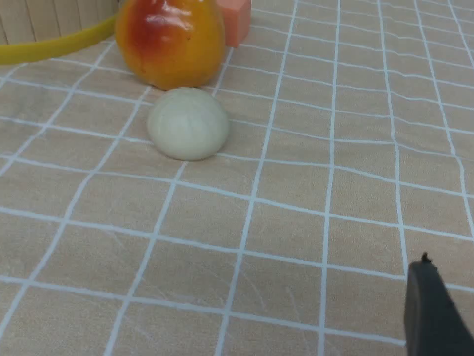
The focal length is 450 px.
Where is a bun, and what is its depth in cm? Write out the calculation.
Location: (187, 123)
Opposite edges: (146, 124), (229, 124)
Span in pixels = 229 - 146 = 83 px
Real span ≈ 5.3 cm
Distance from the camera = focal length · real span / span in pixels = 450 · 5.3 / 83 = 28.7 cm
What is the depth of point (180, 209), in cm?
26.7
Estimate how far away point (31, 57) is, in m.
0.351
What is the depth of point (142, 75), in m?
0.336
